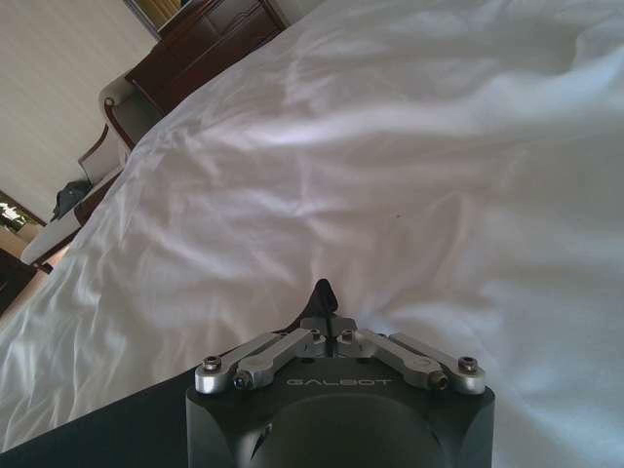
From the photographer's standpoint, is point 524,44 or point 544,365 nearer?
point 544,365

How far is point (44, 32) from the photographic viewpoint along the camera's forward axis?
9.770ft

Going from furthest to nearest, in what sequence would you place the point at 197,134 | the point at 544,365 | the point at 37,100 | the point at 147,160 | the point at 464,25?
the point at 37,100, the point at 147,160, the point at 197,134, the point at 464,25, the point at 544,365

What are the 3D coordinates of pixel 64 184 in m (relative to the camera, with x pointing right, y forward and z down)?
(-2.413, 3.760, -0.517)

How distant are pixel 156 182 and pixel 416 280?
69.5cm

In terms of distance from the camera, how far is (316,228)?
13.81 inches

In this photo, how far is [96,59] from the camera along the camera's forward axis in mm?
3107

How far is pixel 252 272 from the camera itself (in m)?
0.36

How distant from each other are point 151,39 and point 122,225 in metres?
2.91

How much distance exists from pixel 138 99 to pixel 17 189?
190.2cm

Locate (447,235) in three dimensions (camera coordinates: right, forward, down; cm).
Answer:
(8.6, 23.5, -0.1)

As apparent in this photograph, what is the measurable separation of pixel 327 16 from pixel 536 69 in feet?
2.71

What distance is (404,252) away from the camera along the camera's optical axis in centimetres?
25.1

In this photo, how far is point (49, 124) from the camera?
3.40 m

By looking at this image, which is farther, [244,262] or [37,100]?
[37,100]

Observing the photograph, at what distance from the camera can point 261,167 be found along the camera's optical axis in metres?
0.51

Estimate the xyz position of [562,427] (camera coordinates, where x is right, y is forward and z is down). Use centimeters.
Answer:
(9.6, 14.4, 7.2)

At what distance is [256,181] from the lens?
488 millimetres

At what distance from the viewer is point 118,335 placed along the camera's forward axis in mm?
430

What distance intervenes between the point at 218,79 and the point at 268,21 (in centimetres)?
158.2

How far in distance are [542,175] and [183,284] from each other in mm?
356

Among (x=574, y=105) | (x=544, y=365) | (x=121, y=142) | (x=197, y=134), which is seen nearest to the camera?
(x=544, y=365)

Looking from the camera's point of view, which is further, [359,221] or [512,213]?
[359,221]
